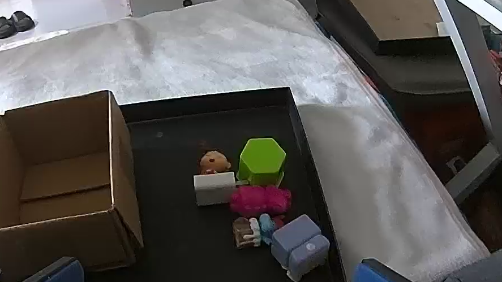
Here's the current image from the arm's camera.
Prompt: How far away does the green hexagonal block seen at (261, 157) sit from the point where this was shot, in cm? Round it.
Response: Close to 47 centimetres.

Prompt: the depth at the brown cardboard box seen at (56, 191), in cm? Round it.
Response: Somewhere near 52 centimetres.

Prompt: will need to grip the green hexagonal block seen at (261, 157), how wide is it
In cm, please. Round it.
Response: Something like 5 centimetres.

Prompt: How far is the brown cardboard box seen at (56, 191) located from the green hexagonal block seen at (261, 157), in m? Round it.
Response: Straight line: 0.26 metres.

